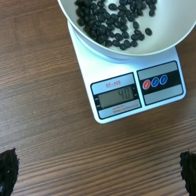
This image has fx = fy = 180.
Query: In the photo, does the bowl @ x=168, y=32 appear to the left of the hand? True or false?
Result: false
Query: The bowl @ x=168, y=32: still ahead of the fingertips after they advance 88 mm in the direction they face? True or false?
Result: true
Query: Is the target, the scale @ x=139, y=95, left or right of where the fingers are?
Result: That's right.
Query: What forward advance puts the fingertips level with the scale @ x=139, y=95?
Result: I'd say 172 mm.
